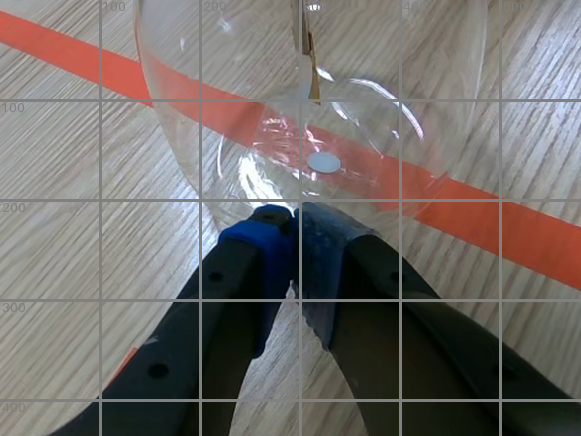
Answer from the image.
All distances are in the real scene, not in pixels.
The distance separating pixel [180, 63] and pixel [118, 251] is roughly 94 mm.
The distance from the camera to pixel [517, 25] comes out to 196 mm.
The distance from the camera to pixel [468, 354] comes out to 72 mm.
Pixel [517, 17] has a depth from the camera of 198 mm.
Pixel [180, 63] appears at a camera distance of 215 mm.
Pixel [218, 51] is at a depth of 216 mm.
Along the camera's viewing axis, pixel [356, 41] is 206 mm out.
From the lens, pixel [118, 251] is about 170 mm away.
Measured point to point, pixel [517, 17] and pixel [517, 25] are 4 mm apart.
